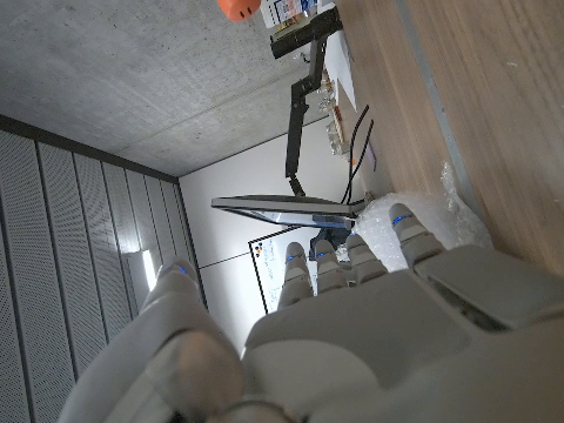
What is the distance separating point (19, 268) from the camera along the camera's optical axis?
1.163 metres

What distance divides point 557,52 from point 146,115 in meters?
1.839

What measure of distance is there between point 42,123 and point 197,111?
2.720ft

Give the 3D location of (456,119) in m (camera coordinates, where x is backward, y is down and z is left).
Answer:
(-0.241, -0.076, -0.158)

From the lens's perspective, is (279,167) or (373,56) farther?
(279,167)

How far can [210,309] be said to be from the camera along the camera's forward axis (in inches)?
94.76

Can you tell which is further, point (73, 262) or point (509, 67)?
point (73, 262)

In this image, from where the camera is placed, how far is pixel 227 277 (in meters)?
2.408

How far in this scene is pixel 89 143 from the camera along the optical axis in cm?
172.0

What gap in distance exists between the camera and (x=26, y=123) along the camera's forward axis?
1.392m

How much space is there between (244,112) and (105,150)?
1010 mm

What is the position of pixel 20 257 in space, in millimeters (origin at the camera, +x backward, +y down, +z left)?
(-1181, 198, 1204)

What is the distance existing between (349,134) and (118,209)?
1.597 metres

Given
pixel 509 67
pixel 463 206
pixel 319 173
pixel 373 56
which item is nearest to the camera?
pixel 509 67

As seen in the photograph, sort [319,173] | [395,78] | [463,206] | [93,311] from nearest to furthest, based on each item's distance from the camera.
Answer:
[463,206], [395,78], [93,311], [319,173]

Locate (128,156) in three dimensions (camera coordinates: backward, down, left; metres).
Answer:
(-1.995, -0.378, 1.168)

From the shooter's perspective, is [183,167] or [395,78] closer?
[395,78]

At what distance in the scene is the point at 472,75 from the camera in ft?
0.660

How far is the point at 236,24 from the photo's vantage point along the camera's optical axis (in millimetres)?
1233

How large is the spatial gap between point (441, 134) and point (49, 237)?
5.676 ft

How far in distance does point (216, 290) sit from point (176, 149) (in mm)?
1204

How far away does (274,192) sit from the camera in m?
2.391

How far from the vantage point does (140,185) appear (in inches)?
82.04
